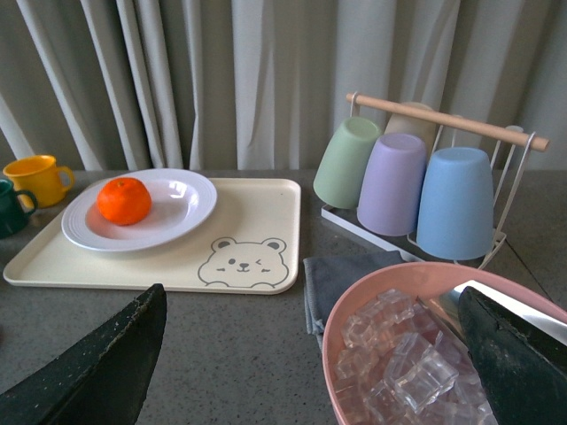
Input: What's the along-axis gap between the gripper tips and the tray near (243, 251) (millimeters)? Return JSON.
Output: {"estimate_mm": 316}
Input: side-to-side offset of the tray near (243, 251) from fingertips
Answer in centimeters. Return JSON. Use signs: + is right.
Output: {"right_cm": -6.4}
